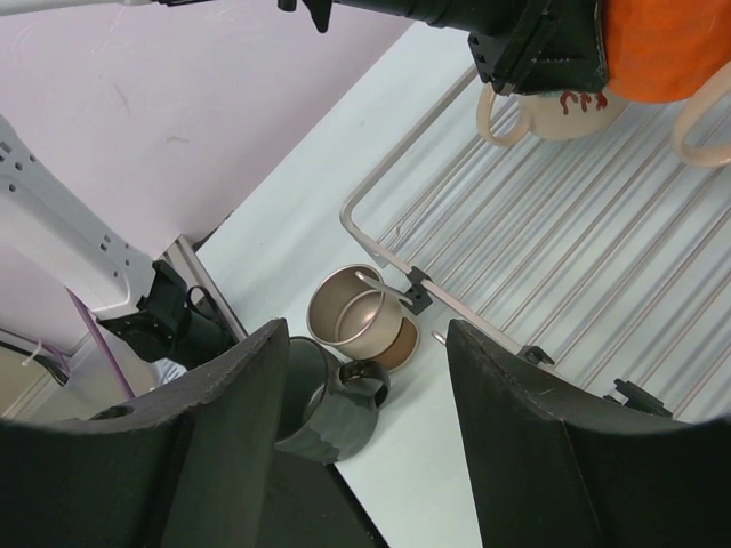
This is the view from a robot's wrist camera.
Operator: If the image were rotated by two quarter turns, would the dish rack at pixel column 583, row 250 sit on the left or right? Format: JSON
Robot: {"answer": "left"}
Operator: Does hugging the left side of the frame give less or more clearance from the orange mug at pixel column 666, row 46 than hugging the right side? Format: JSON
Robot: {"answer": "more"}
